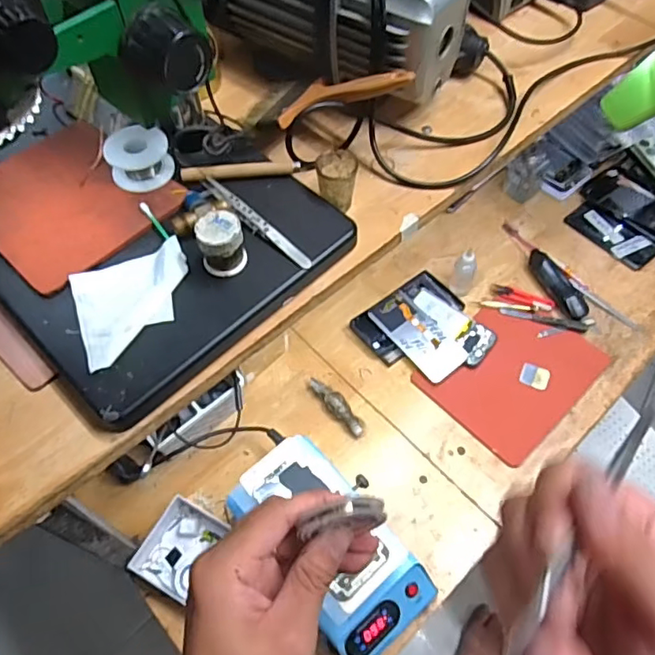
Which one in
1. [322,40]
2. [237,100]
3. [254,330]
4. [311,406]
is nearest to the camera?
[254,330]

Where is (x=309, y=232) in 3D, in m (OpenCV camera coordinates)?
(-0.015, -0.080, 0.469)

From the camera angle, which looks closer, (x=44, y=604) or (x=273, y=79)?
(x=273, y=79)

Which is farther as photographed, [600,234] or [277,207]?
[600,234]

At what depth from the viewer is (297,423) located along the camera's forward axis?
824 mm

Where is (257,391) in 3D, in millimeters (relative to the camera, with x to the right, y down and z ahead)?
(-106, 97, 850)

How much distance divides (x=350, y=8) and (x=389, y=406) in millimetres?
540

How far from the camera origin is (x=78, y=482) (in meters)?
0.40

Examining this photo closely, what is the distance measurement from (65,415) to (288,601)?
225mm

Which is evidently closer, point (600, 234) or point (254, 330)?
point (254, 330)

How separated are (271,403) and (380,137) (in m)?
0.43

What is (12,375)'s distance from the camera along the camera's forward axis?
0.43m

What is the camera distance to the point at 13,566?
4.379 feet

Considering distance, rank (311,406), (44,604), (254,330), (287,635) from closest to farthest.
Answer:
(287,635) < (254,330) < (311,406) < (44,604)

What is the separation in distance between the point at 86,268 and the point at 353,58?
1.020 feet

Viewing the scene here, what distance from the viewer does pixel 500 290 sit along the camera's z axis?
93.2cm

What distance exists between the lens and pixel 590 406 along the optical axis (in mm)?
833

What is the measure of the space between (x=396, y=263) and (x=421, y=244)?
58mm

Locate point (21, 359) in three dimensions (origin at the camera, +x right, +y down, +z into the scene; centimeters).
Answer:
(-23.6, 2.5, 43.2)

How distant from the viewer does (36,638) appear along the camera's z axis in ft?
4.22

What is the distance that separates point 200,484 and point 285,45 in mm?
562

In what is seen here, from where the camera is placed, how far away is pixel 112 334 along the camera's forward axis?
0.42 m

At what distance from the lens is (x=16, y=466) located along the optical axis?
1.300 ft
